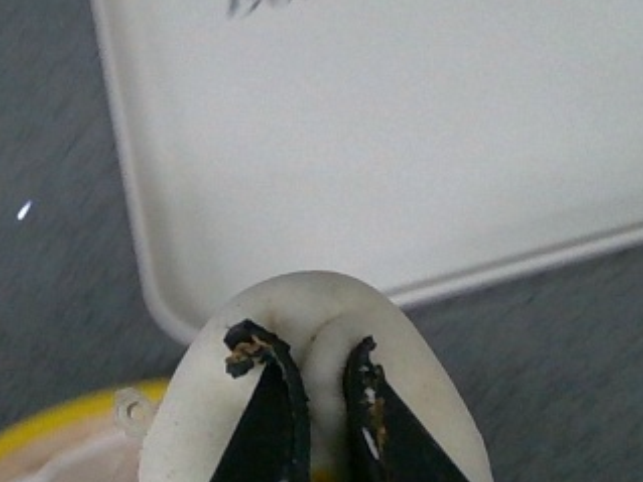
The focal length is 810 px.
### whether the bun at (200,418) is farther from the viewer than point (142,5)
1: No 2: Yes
1

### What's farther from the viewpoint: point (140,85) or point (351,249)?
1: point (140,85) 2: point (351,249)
1

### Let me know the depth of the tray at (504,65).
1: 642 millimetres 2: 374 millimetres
2

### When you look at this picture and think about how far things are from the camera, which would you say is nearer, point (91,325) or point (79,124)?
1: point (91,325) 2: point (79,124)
1

